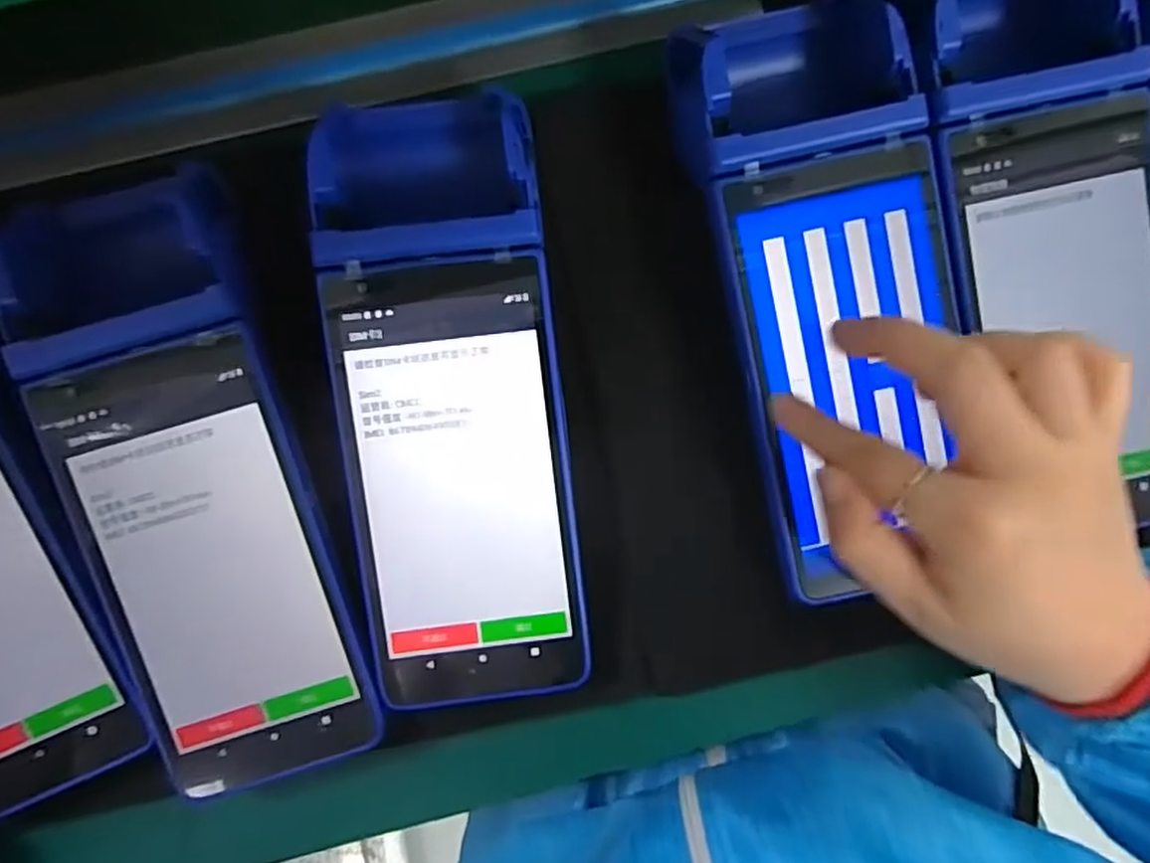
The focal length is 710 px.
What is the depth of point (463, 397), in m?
0.242
